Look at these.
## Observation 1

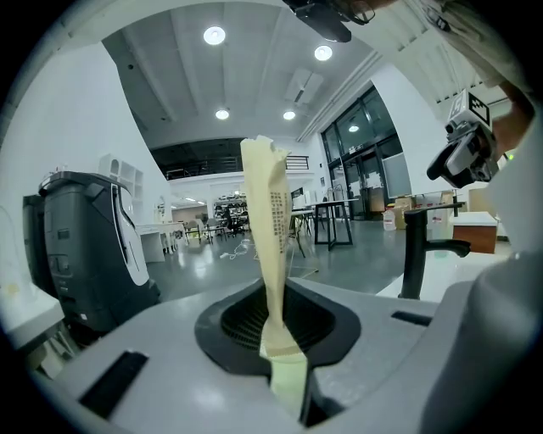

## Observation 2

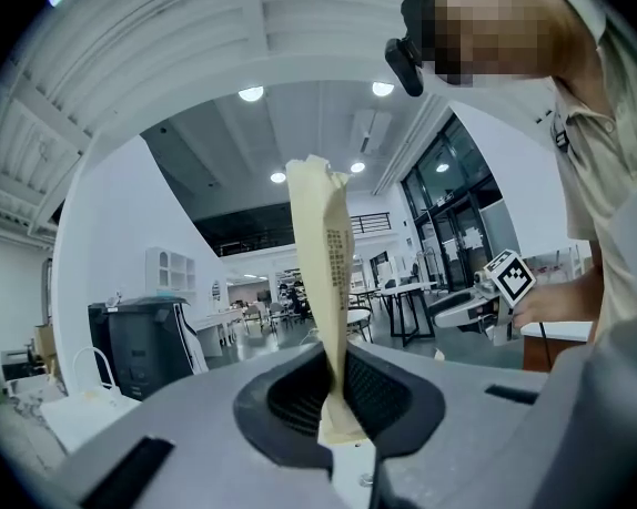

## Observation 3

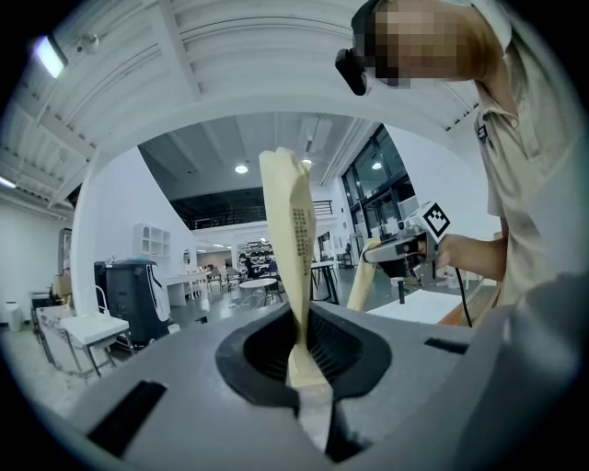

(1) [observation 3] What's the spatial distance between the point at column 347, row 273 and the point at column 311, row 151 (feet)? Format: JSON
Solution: {"result_ft": 17.4}
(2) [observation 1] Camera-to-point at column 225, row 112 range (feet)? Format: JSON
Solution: {"result_ft": 13.5}
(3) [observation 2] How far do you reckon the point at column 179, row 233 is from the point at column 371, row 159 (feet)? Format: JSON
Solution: {"result_ft": 21.9}
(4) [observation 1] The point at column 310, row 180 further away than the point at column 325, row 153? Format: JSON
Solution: {"result": true}
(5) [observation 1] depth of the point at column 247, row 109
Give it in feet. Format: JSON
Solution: {"result_ft": 16.8}
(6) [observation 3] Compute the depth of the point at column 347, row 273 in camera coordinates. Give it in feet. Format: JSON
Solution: {"result_ft": 16.9}
